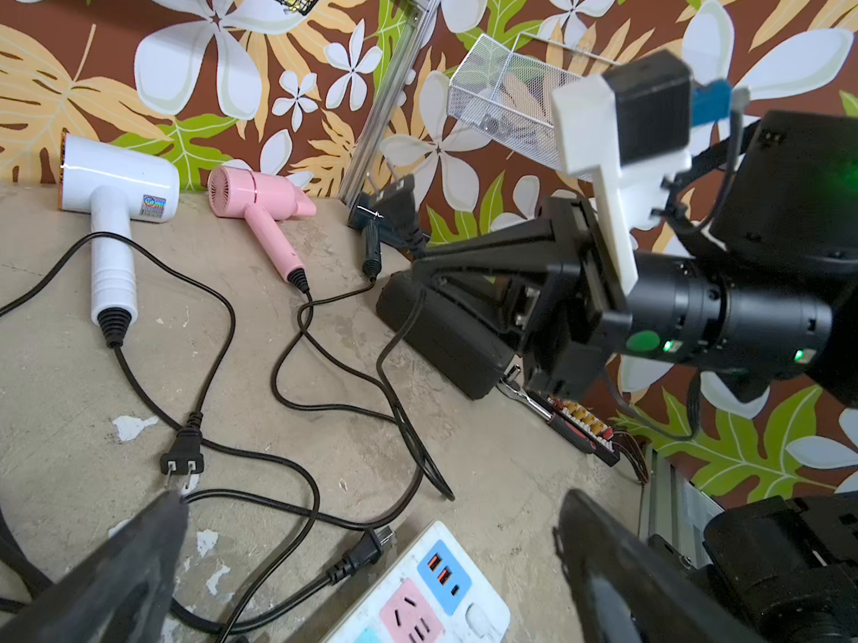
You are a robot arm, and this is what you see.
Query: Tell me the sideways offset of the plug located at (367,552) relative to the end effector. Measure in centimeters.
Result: 0.7cm to the left
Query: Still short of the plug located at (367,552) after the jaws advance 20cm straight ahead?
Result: No
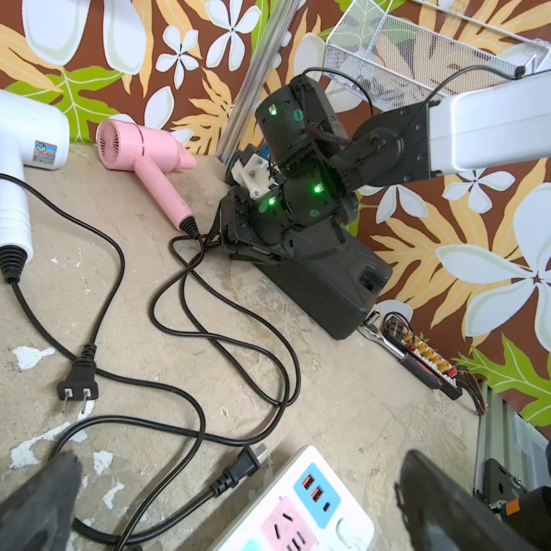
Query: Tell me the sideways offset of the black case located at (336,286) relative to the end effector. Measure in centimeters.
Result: 12.9cm to the right
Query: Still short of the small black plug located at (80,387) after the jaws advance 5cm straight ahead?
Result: Yes
